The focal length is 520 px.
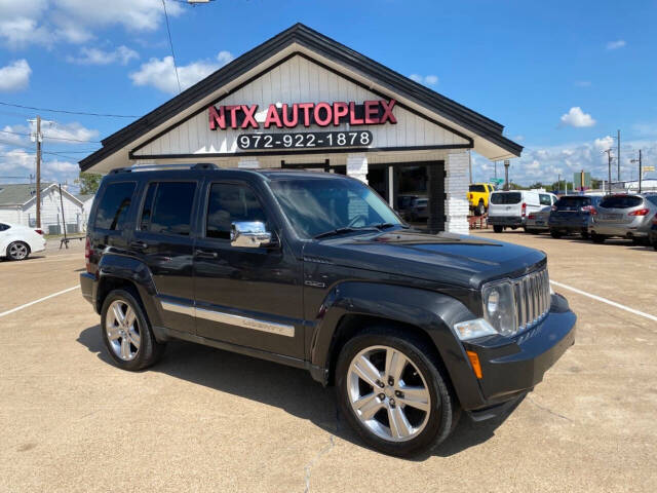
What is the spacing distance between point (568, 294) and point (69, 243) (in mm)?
31068

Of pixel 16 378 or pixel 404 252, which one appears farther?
pixel 16 378

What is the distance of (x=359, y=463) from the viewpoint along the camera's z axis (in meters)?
3.18

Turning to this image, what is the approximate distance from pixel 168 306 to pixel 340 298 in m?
1.89

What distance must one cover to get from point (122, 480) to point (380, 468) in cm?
153

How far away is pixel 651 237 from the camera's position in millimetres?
14594

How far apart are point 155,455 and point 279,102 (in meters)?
11.6

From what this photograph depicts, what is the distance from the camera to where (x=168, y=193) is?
15.4 feet

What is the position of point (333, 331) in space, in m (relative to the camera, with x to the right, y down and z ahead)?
(0.03, 0.57, 3.46)

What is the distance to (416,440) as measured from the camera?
10.4 ft

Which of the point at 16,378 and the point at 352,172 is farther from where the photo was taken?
the point at 352,172

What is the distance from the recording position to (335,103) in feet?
44.2

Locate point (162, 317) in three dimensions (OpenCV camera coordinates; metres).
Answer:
(-1.49, 0.64, 4.63)

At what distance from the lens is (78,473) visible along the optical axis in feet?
10.2

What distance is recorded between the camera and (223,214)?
4.26m

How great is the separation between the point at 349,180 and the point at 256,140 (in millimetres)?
9300

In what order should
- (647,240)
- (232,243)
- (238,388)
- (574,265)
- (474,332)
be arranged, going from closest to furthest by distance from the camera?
(474,332) → (232,243) → (238,388) → (574,265) → (647,240)

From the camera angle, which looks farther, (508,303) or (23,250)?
(23,250)

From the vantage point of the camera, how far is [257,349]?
157 inches

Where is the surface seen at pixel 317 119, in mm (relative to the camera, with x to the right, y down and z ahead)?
(-281, -3303, 13438)

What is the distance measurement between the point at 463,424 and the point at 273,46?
1156 cm

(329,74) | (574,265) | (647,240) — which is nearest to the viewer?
(574,265)

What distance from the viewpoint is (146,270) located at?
15.5 feet
